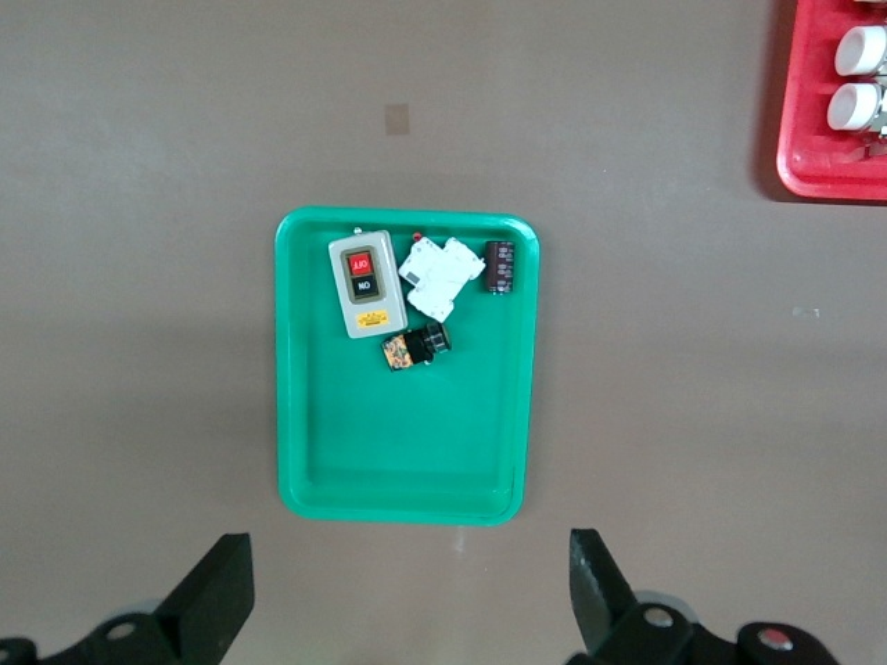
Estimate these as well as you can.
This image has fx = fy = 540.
the green tray breadth ... 10.4 in
